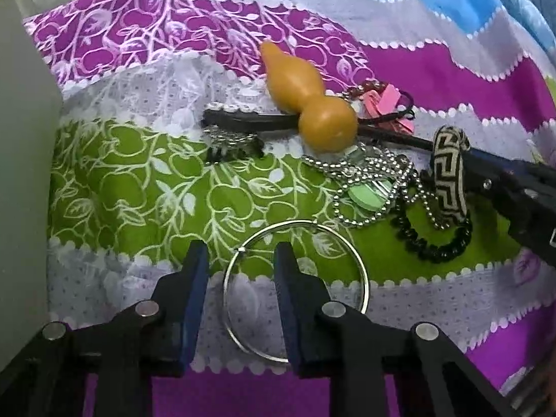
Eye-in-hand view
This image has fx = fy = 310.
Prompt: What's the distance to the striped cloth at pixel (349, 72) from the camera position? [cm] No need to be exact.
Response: Roughly 19 cm.

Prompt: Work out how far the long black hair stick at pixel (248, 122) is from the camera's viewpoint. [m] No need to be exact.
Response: Roughly 0.15 m.

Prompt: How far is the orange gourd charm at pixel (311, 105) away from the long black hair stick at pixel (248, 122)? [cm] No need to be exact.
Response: Roughly 3 cm.

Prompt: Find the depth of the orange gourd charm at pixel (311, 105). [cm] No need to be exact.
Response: Roughly 14 cm.

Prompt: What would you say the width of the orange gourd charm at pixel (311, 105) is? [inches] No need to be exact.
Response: Roughly 1 in.

